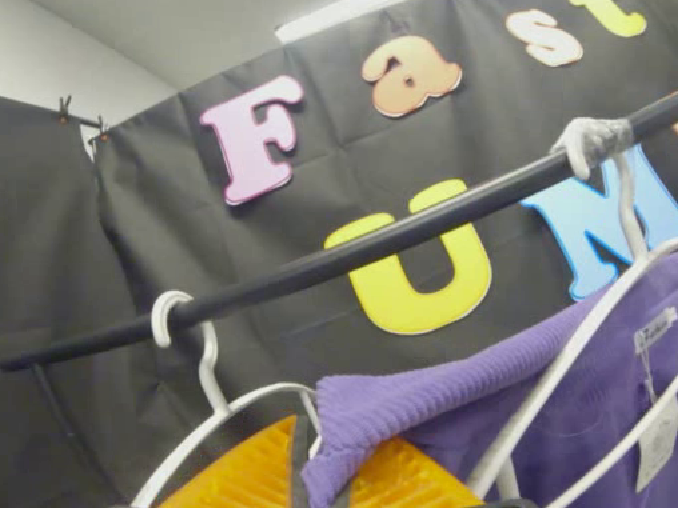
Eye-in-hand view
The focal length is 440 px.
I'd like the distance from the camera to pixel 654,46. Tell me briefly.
Approximately 68.5 centimeters.
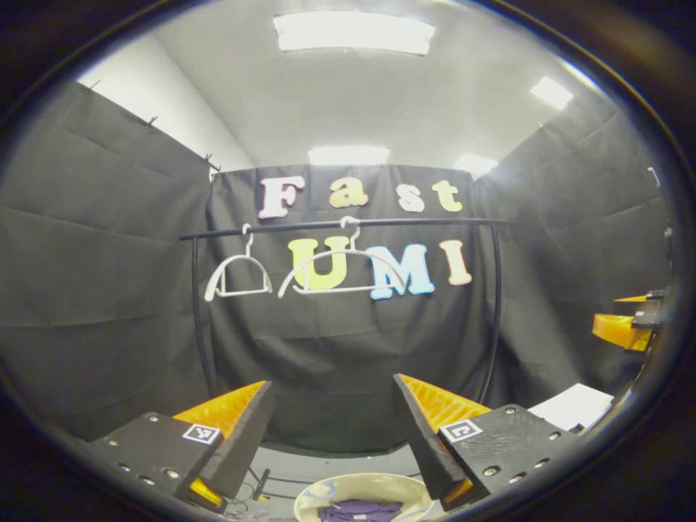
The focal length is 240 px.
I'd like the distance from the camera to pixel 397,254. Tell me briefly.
Approximately 119.0 centimeters.
